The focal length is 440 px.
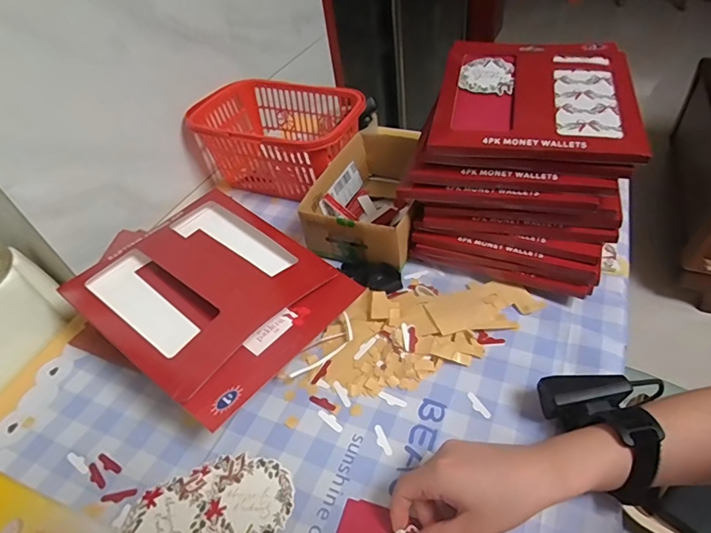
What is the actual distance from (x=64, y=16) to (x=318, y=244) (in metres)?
0.334

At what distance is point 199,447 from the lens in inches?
15.90

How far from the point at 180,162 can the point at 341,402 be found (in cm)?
40.6

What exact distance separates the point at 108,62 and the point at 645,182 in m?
1.463

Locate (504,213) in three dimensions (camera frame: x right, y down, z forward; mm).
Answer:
(153, -55, 437)

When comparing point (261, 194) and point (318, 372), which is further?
point (261, 194)

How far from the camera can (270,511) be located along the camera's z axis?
35.7cm

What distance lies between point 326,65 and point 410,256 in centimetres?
74.0

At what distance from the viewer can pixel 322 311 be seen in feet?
1.442

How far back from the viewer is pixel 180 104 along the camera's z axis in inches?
23.62

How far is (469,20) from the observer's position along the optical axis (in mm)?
2250

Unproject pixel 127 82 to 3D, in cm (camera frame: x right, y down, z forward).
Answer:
(-26.0, -21.3, 53.6)

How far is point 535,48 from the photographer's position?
1.663 feet

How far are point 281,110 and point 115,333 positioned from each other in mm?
409

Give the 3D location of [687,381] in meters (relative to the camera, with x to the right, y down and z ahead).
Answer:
(1.108, 0.382, 1.373)

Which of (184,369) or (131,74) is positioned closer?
(184,369)

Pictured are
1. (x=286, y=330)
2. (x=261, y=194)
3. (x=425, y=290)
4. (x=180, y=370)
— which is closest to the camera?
(x=180, y=370)

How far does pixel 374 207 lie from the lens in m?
0.589

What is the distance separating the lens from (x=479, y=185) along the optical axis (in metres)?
0.421

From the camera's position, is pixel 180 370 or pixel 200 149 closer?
pixel 180 370

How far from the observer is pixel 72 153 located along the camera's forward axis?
49.9 cm

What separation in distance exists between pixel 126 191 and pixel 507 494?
0.524 meters

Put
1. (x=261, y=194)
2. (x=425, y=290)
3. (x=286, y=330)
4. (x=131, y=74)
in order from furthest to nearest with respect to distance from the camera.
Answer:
(x=261, y=194) > (x=131, y=74) > (x=425, y=290) > (x=286, y=330)
